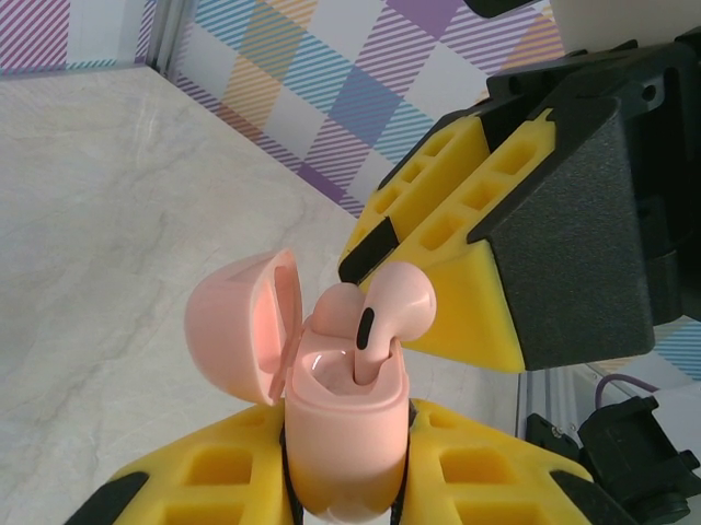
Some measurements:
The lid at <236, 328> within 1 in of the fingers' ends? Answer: No
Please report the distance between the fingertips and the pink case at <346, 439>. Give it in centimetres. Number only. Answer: 3.4
